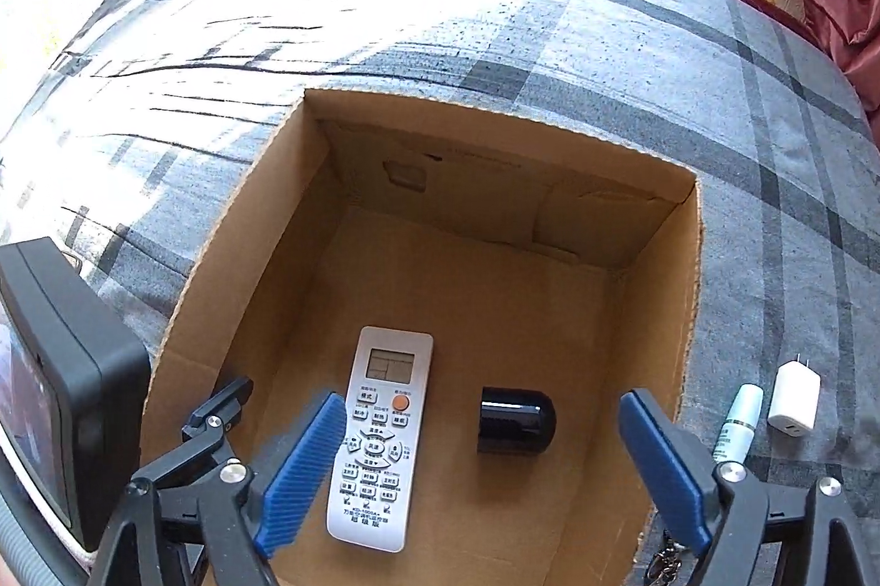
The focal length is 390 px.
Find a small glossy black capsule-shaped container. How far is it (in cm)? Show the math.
Position in the image: (515, 421)
Endpoints: (478, 419), (556, 424)
Size in pixels = sqrt((556 - 478)^2 + (424 - 419)^2) = 78 px
Real size: about 4.1 cm
Depth = focal length * real size / size in pixels = 390 * 4.1 / 78 = 20.5 cm
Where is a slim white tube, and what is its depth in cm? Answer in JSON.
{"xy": [736, 423], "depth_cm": 21.6}
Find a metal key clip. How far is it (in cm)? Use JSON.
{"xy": [655, 579], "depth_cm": 18.5}
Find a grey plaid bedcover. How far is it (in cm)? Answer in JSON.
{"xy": [617, 42], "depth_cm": 38.7}
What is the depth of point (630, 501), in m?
0.130
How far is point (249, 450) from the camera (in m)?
0.208
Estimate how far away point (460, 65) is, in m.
0.347
